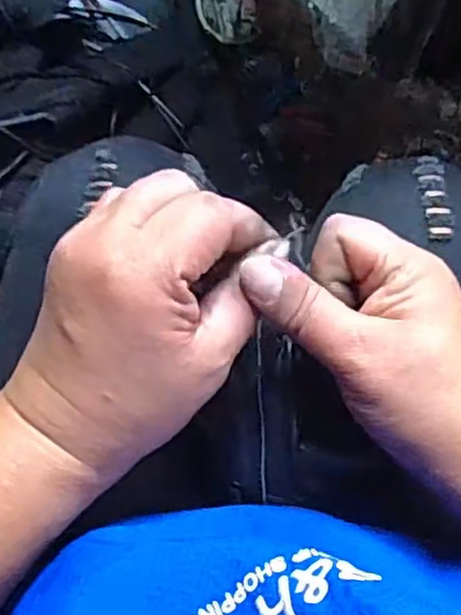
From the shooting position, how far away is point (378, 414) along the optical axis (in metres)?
0.249

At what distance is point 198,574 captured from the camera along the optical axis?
212 millimetres

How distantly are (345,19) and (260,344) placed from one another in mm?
285

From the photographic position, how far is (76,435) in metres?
0.243

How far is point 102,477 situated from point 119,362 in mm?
49

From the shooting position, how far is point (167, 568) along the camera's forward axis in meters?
0.216

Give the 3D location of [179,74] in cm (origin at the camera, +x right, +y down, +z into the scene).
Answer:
(-5.0, -24.2, 77.2)

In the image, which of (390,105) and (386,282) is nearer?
(386,282)

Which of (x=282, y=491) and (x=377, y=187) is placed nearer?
(x=282, y=491)

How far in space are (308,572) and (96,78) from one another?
0.632 m

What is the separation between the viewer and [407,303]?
25.4cm

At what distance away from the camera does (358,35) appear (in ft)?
1.604

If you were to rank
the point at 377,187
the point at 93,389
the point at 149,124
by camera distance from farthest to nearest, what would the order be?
the point at 149,124
the point at 377,187
the point at 93,389

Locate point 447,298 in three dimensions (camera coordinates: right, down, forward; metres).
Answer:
(0.084, -0.004, 0.260)

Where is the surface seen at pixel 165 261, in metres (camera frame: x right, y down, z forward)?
(-0.021, -0.014, 0.235)

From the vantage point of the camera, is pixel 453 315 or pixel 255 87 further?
pixel 255 87

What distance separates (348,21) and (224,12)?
325mm

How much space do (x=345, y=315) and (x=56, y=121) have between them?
49.8cm

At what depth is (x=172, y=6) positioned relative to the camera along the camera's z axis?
0.847 m

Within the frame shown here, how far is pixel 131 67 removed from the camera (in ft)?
2.488

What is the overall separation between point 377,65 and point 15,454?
0.391 metres

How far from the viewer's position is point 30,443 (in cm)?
24.9

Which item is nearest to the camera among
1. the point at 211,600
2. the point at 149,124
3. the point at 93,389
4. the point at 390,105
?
the point at 211,600
